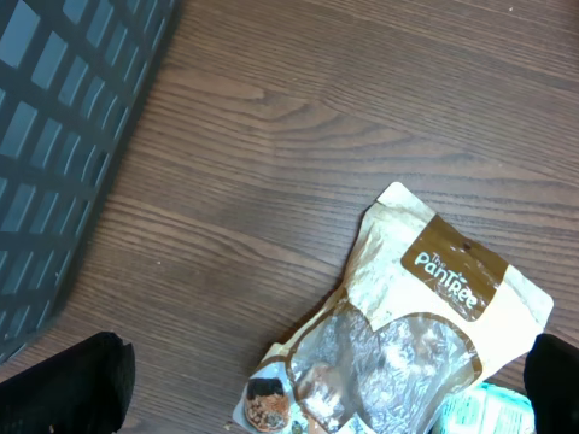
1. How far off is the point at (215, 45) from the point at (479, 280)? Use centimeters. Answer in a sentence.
A straight line from the point at (479, 280) to the point at (215, 45) would be 29.3cm long.
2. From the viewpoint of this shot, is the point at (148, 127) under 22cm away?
no
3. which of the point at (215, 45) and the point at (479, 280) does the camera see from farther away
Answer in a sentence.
Depth comparison of the point at (215, 45) and the point at (479, 280): the farther is the point at (215, 45).
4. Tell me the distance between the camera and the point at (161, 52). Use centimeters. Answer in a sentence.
The point at (161, 52) sits 32.7cm from the camera.
